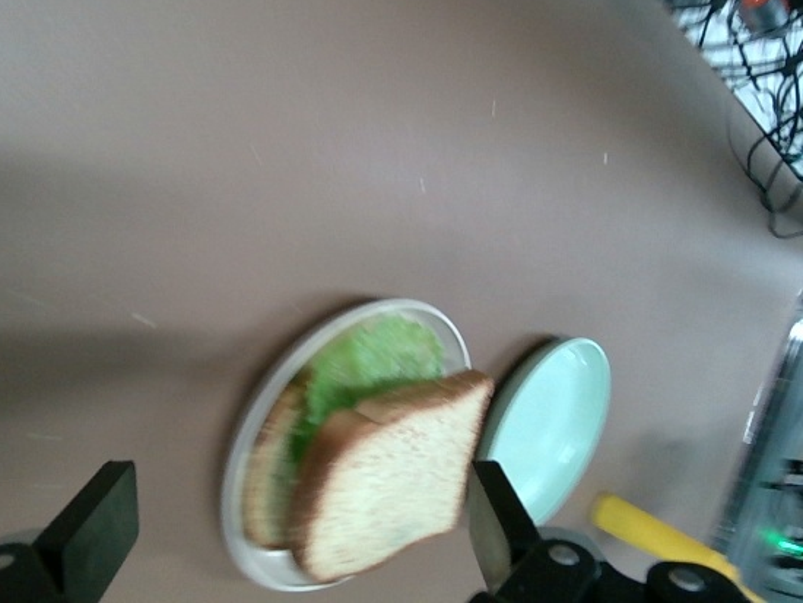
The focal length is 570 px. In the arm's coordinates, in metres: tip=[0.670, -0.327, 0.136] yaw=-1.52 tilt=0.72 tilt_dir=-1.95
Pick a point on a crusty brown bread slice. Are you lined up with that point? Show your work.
Crusty brown bread slice: pixel (380, 486)
Where the gripper would land, going straight down: (129, 307)
Error right in the image: about 0.086 m
Error up in the image: about -0.100 m
Image right, in the arm's axes = (cos(yaw), sin(yaw)) = (cos(-1.52), sin(-1.52)) = (0.051, -0.999)
Image up, in the arm's axes = (-sin(yaw), cos(yaw)) = (0.999, 0.051)
Move = error right * image right + error up * image up = 0.086 * (0.051, -0.999) + (-0.100) * (0.999, 0.051) = (-0.096, -0.091) m
Goal = tip + move = (0.670, -0.327) + (-0.096, -0.091) = (0.574, -0.418) m
Length of the move = sqrt((-0.096)^2 + (-0.091)^2) = 0.132 m
Lined up (within 0.02 m)? 0.132 >= 0.02, so no
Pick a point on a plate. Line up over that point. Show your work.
Plate: pixel (269, 567)
Where the gripper would land, going straight down: (129, 307)
Error right in the image: about 0.051 m
Error up in the image: about -0.188 m
Image right, in the arm's axes = (cos(yaw), sin(yaw)) = (cos(-1.52), sin(-1.52)) = (0.051, -0.999)
Image up, in the arm's axes = (-sin(yaw), cos(yaw)) = (0.999, 0.051)
Move = error right * image right + error up * image up = 0.051 * (0.051, -0.999) + (-0.188) * (0.999, 0.051) = (-0.185, -0.061) m
Goal = tip + move = (0.670, -0.327) + (-0.185, -0.061) = (0.485, -0.388) m
Length of the move = sqrt((-0.185)^2 + (-0.061)^2) = 0.195 m
Lined up to begin with (within 0.02 m)? 0.195 >= 0.02, so no
